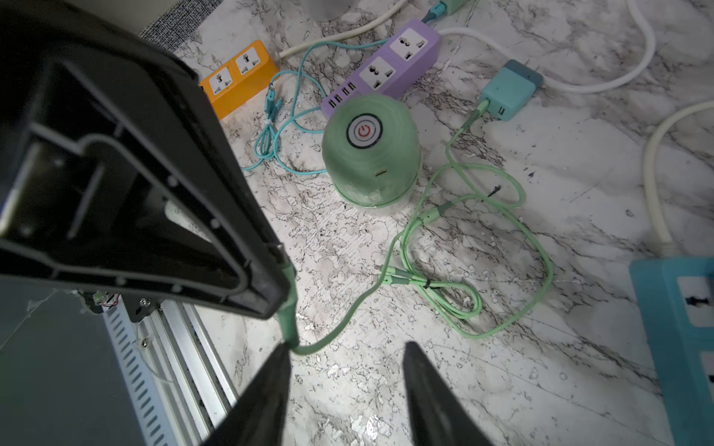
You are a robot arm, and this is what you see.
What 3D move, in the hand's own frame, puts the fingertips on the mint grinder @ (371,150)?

right 1.7 cm, up 4.4 cm, forward 13.3 cm

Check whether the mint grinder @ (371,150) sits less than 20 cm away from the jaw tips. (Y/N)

Y

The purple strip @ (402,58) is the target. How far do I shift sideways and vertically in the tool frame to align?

right 6.3 cm, up 11.2 cm

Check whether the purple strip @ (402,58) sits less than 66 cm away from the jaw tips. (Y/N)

Y

